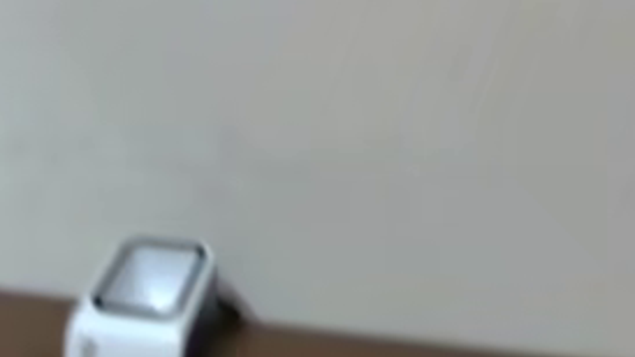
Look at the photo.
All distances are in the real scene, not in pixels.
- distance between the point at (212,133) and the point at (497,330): 30 centimetres
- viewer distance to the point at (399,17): 61 centimetres
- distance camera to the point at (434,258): 65 centimetres
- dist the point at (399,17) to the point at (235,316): 30 centimetres
